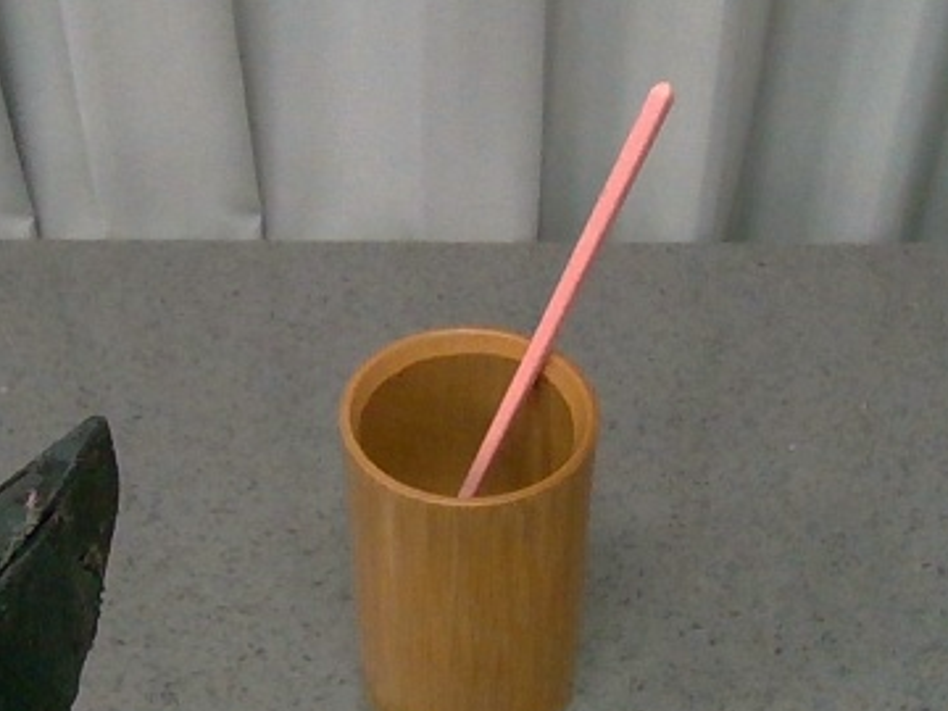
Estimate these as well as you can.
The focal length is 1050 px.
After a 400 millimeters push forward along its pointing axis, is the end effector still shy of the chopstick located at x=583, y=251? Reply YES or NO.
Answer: NO
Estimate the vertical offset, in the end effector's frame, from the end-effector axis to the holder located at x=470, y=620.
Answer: down 197 millimeters
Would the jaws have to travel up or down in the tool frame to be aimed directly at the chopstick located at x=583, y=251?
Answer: down
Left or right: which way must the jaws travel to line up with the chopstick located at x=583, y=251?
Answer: right
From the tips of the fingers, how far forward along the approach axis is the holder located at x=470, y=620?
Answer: 137 millimeters
